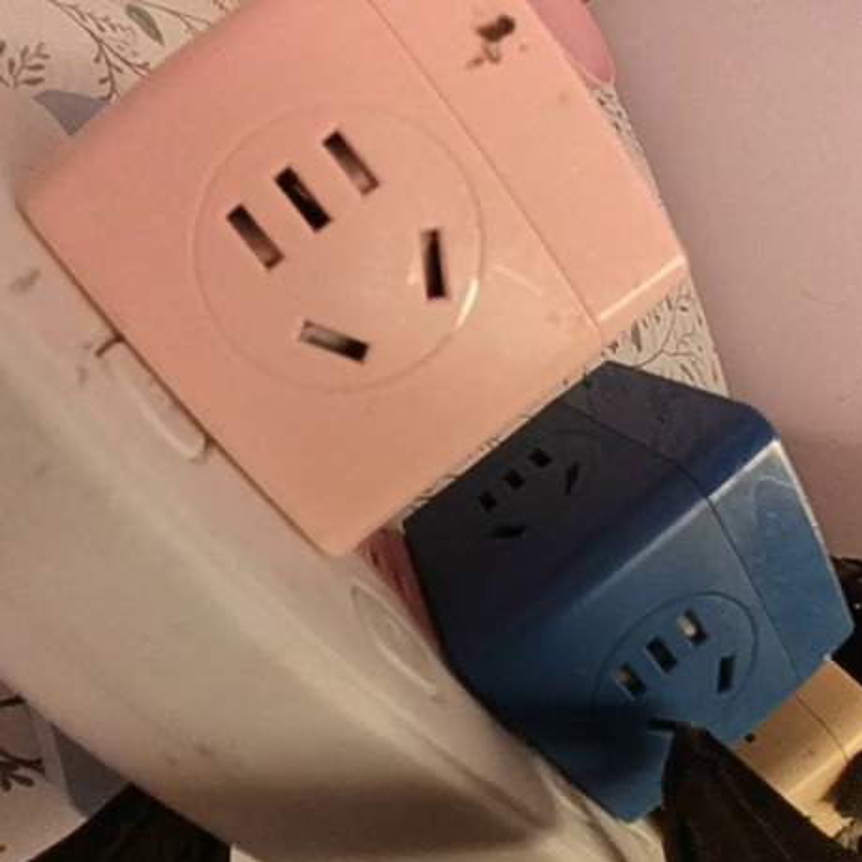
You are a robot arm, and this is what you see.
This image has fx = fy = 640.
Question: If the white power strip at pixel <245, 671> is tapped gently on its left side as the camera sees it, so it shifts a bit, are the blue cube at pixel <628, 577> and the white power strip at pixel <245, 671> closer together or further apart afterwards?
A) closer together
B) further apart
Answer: A

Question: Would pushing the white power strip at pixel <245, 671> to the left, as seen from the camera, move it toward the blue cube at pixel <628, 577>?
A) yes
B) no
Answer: B

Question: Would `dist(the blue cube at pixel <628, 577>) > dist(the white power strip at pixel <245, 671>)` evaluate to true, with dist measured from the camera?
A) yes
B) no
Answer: A

